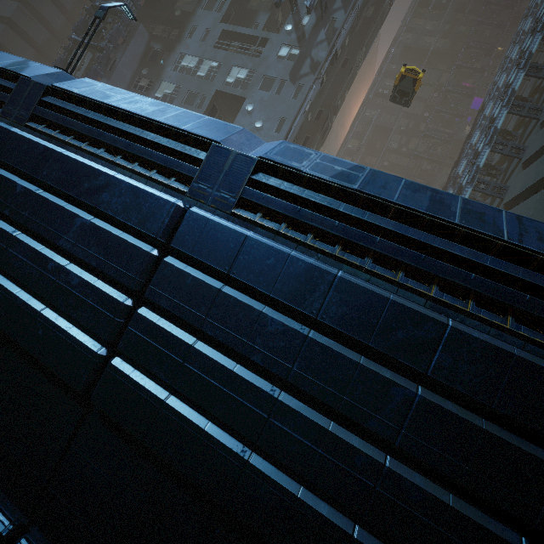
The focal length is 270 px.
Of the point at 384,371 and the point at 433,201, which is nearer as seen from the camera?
the point at 384,371

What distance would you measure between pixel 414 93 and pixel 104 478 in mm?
24845

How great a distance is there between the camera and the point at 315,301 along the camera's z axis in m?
3.85

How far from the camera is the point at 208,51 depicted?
2356 cm

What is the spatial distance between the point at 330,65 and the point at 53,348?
88.4 feet

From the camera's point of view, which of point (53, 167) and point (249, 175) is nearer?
point (249, 175)

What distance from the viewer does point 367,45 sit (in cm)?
2884

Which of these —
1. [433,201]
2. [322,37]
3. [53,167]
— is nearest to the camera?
[433,201]

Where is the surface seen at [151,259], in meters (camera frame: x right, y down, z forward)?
(-2.05, -0.21, 4.63)

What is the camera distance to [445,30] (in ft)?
148

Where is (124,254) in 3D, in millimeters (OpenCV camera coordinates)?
(-2561, -303, 4723)

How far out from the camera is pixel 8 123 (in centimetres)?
667

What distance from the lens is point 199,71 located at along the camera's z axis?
23.5 metres

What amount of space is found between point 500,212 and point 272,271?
383 centimetres

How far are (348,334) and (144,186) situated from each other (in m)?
4.31

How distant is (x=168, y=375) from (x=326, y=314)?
257cm

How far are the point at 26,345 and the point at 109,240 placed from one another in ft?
7.86

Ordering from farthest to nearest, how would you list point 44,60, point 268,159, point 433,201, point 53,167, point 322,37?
point 44,60
point 322,37
point 53,167
point 268,159
point 433,201

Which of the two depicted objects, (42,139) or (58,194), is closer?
(58,194)

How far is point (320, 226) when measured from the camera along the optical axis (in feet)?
14.7

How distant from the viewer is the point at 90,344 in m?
4.61

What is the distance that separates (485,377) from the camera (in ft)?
10.6

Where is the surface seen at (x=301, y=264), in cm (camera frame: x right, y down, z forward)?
(43, -11, 398)
